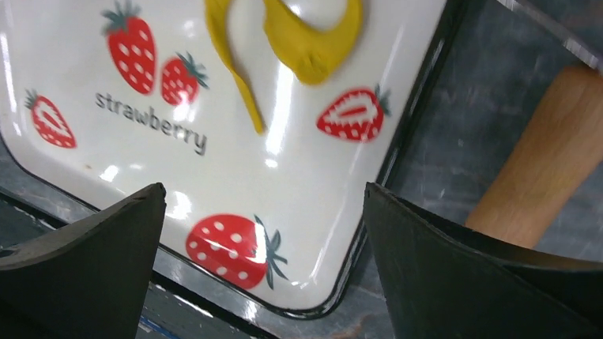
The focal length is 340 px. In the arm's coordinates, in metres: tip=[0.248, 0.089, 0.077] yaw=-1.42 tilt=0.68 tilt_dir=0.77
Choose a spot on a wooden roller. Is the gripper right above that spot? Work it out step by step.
Wooden roller: at (555, 157)
Where the gripper would land: (312, 144)
Error right in the image: about 0.108 m
Error up in the image: about 0.018 m (measured in the arm's xy plane; from this camera angle, the point appears below the landing spot)
Image right, in the arm's axes = (cos(yaw), sin(yaw)) = (cos(-1.42), sin(-1.42)) = (0.150, -0.989)
Image up, in the arm's axes = (-sin(yaw), cos(yaw)) = (0.989, 0.150)
Move = error right * image right + error up * image up = 0.108 * (0.150, -0.989) + 0.018 * (0.989, 0.150) = (0.034, -0.104) m
New position = tip + move = (0.248, 0.089) + (0.034, -0.104) = (0.282, -0.015) m
Length of the move = sqrt(0.034^2 + (-0.104)^2) = 0.109 m
Lined up (within 0.02 m)? 0.109 >= 0.02, so no
